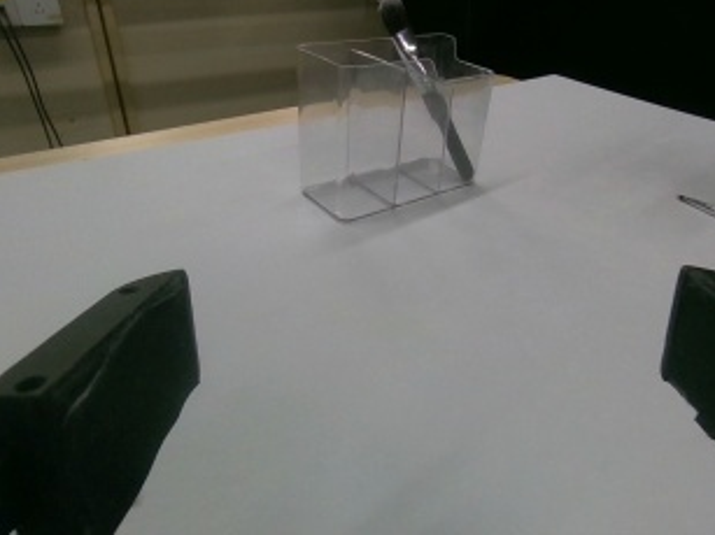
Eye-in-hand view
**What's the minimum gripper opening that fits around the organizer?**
5.2 inches.

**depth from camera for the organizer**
12.3 inches.

